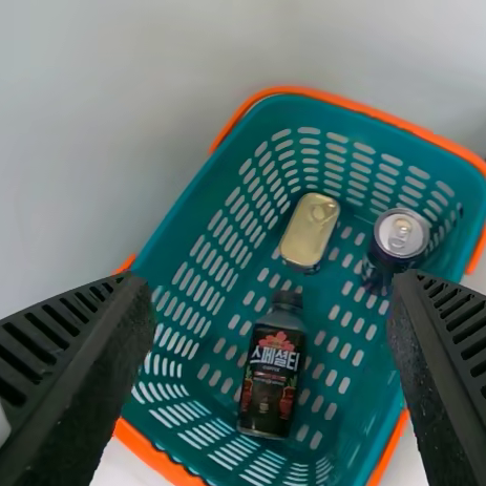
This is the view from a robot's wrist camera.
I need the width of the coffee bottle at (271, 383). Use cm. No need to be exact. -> 6 cm
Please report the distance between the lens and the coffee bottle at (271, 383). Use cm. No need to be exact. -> 44 cm
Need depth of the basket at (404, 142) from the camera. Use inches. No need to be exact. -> 17 in
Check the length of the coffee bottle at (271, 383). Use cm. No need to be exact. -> 16 cm
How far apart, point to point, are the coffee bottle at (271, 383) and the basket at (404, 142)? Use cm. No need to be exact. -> 30 cm
